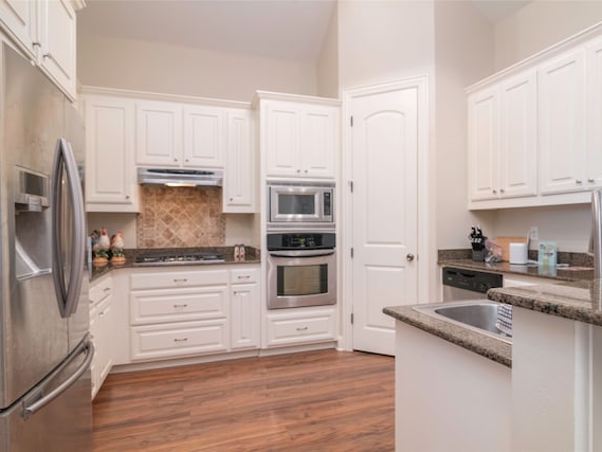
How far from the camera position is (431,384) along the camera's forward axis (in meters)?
1.14

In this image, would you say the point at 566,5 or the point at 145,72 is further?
the point at 145,72

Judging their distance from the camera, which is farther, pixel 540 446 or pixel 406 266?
pixel 406 266

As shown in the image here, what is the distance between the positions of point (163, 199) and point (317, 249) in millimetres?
1687

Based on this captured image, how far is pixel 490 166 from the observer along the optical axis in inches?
118

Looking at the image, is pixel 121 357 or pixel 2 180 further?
pixel 121 357

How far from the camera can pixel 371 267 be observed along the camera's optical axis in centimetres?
334

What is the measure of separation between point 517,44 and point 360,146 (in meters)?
1.65

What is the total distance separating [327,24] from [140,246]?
10.1ft

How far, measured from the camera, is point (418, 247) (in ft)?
10.3

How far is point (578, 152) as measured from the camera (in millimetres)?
2345

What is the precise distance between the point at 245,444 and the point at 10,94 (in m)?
1.94

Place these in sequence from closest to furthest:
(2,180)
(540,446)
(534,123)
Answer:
1. (540,446)
2. (2,180)
3. (534,123)

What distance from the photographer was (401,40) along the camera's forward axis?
10.6ft

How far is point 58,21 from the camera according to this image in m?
1.95

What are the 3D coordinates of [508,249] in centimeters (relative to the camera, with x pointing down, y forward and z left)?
(20, 301, -179)

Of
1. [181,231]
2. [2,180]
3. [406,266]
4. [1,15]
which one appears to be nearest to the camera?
[2,180]

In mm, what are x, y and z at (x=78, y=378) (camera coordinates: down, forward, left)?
(618, 1468, 900)

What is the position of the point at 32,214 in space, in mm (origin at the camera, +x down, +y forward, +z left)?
(-39, 1216, 898)

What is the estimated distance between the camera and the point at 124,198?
3290mm

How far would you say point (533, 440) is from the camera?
0.72 meters

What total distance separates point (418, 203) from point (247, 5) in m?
2.61

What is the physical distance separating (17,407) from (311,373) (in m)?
2.16
